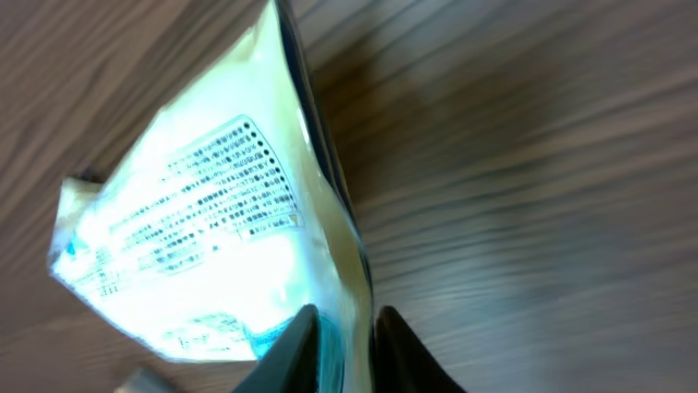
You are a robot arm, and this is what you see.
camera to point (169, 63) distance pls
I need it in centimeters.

17.3

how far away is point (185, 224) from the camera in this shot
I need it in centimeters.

15.2

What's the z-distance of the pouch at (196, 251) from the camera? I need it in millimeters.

157

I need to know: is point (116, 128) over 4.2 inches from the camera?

yes

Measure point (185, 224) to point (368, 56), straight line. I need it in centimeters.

10.6

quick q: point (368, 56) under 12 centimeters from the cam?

no

